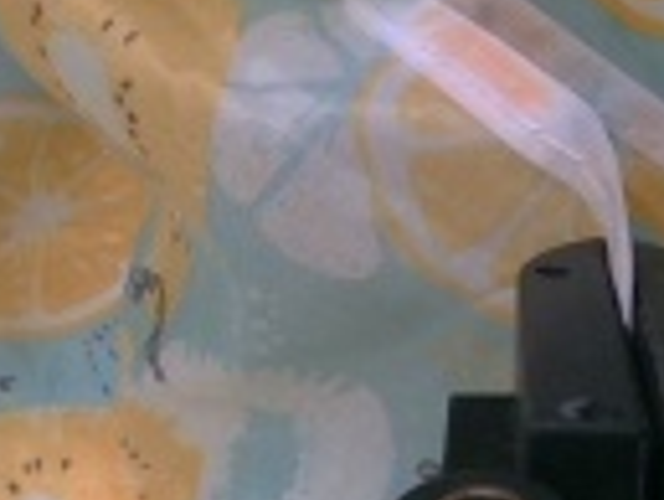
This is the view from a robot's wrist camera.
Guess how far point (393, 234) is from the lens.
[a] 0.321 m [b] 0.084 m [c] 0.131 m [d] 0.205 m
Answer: [c] 0.131 m
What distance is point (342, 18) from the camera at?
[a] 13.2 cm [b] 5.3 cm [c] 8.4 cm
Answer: [a] 13.2 cm
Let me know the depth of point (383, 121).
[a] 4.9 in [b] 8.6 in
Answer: [a] 4.9 in
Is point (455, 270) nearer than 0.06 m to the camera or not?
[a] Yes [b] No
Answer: [b] No
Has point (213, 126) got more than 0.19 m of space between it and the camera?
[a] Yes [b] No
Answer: [b] No
